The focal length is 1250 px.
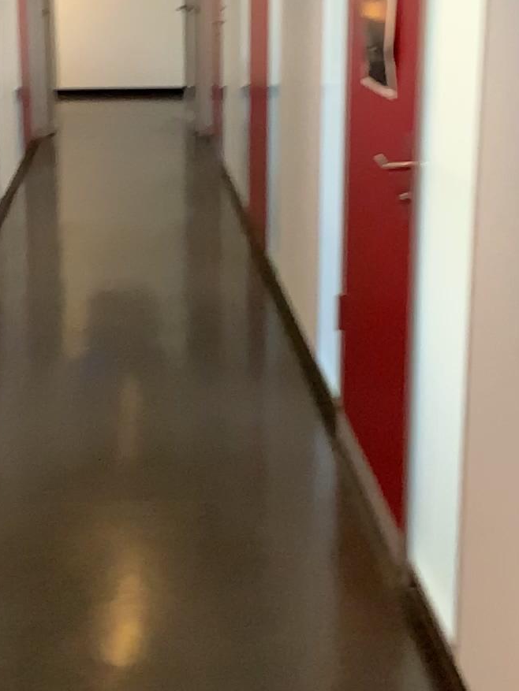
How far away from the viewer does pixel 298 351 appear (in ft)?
16.3

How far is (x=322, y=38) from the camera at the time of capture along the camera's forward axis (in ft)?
13.9

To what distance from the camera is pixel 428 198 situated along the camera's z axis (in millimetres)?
2725

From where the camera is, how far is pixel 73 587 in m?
3.22

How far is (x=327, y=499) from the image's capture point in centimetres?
378

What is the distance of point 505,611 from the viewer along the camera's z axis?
2.33 m

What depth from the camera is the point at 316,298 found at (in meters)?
4.46

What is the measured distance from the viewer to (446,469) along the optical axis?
2.60m

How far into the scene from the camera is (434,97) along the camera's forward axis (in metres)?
2.61
